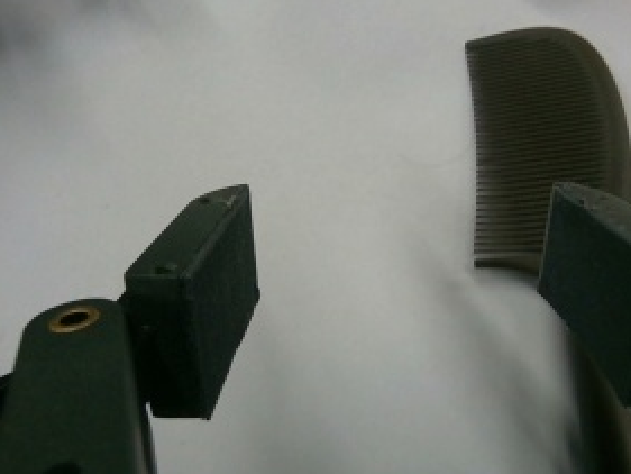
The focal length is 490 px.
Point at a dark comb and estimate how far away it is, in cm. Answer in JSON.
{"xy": [546, 99], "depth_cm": 18.2}
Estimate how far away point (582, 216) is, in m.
0.091
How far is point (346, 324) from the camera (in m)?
0.166
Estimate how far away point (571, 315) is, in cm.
9.6
